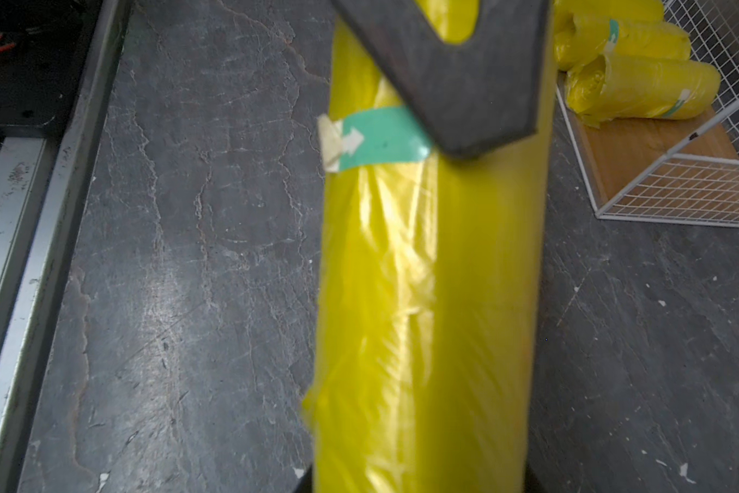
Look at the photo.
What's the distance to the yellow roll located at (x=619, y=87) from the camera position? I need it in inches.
Approx. 12.3 in.
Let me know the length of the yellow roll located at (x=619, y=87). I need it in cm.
Approx. 14.5 cm.
